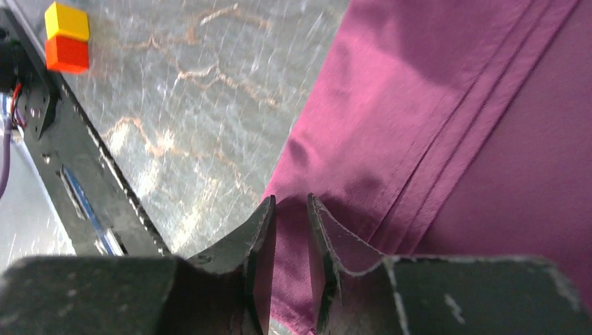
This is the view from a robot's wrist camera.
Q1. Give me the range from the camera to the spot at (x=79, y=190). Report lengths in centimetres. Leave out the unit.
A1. 30.3

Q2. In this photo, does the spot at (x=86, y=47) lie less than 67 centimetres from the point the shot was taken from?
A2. yes

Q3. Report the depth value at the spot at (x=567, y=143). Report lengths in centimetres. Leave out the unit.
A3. 10.2

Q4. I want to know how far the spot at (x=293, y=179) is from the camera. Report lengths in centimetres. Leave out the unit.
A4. 16.0

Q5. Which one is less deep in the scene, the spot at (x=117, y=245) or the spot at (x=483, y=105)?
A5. spot at (x=483, y=105)

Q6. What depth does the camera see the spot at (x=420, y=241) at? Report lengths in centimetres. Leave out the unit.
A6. 12.9

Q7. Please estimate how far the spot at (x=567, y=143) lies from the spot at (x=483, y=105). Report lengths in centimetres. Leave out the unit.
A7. 2.9

